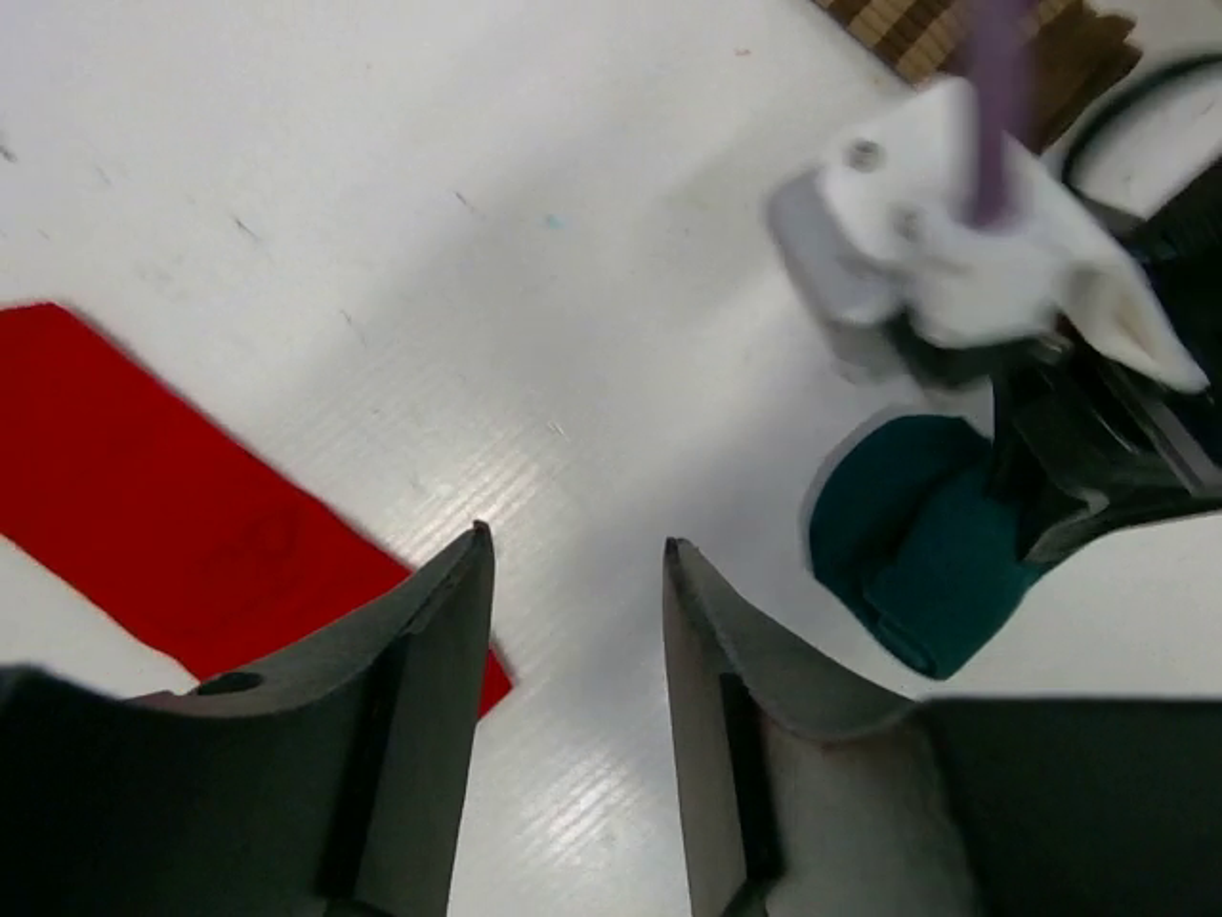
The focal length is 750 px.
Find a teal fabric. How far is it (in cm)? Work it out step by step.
Position in the image: (909, 539)
Edge pixels: (848, 456), (1008, 616)
Span in the image = √((1008 − 848)² + (616 − 456)²) = 226 px
Actual span ≈ 7.8 cm
Distance = focal length × actual span / span in the image = 750 × 7.8 / 226 = 25.9 cm
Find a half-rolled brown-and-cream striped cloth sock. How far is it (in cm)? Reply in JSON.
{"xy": [1083, 52], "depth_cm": 29.2}
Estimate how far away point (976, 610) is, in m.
0.248
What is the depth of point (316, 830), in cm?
6.2
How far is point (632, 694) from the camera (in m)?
0.281
